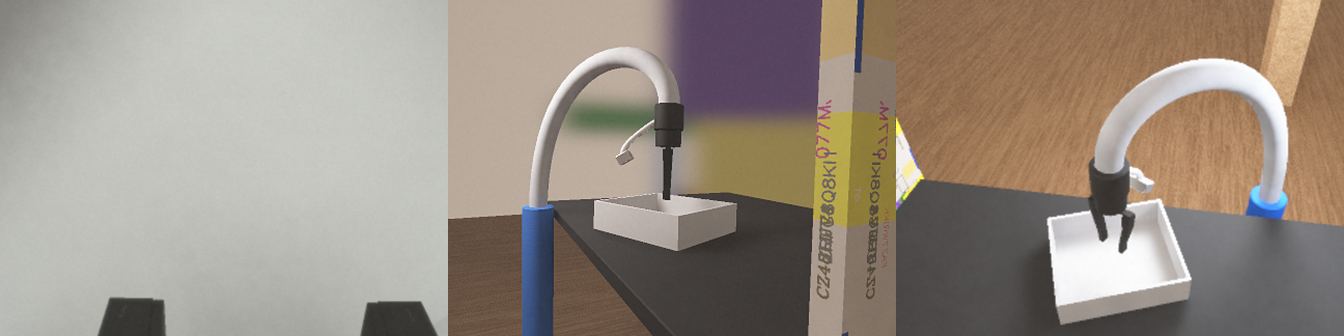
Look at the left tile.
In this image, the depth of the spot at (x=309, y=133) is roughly 18 centimeters.
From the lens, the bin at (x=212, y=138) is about 19 centimeters away.
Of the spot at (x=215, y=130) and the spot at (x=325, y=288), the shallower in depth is the spot at (x=215, y=130).
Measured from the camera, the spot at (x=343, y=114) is 18 centimeters away.
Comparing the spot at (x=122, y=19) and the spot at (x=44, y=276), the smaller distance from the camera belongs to the spot at (x=122, y=19).
